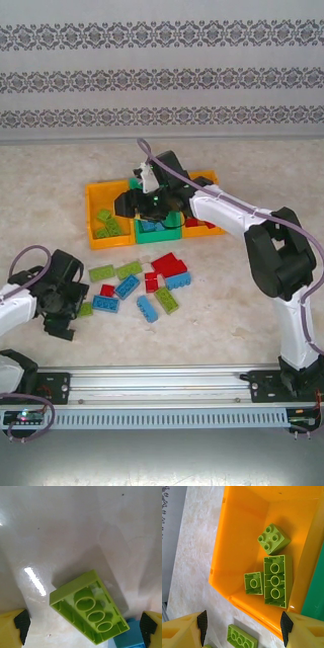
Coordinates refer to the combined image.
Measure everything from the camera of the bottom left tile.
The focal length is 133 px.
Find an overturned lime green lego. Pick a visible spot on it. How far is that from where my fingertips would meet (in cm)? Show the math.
Where the fingertips would meet: pixel (84, 616), depth ~ 9.4 cm
Overturned lime green lego: pixel (88, 611), depth ~ 8.9 cm
Ahead = object depth - fingertip depth = 8.9 - 9.4 = -0.5 cm
Right of the fingertips ~ 0.3 cm
Down from the fingertips ~ -0.5 cm
Straight-line distance = sqrt(ahead**2 + right**2 + down**2) = sqrt((-0.5)**2 + 0.3**2 + (-0.5)**2) = 0.8 cm
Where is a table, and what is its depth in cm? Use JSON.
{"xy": [78, 526], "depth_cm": 6.8}
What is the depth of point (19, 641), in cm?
8.2
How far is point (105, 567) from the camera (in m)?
0.085
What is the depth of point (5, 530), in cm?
6.2
